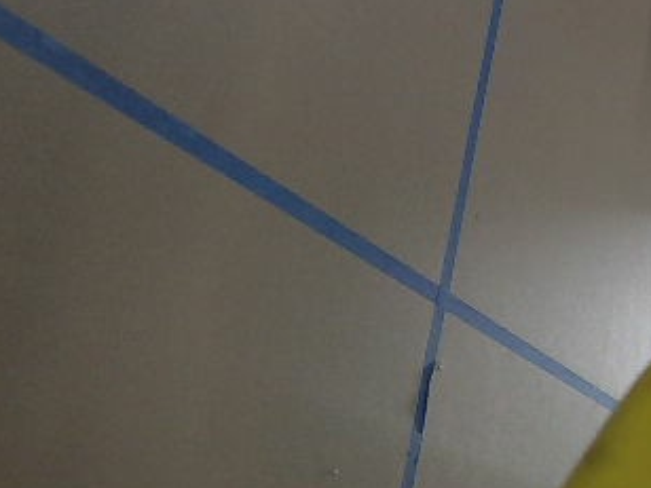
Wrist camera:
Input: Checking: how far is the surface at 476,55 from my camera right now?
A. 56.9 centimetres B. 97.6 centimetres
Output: A
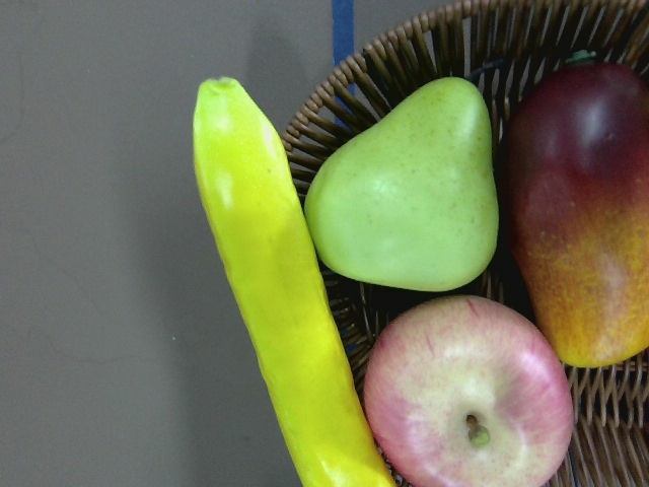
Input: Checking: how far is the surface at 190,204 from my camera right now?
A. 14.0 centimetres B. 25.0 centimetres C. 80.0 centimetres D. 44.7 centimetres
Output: B
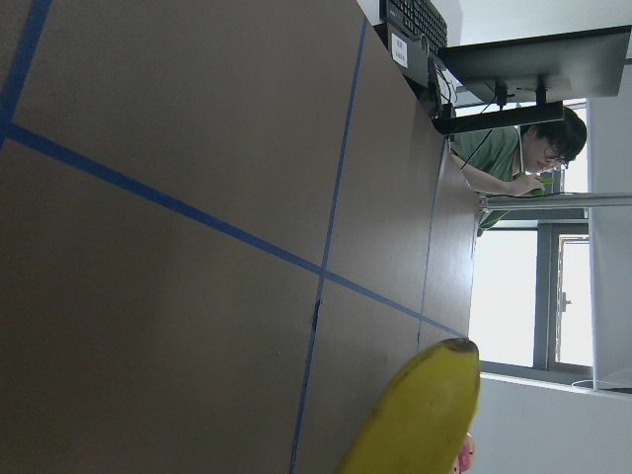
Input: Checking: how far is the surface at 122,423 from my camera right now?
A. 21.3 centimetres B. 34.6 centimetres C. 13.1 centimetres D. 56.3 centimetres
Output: B
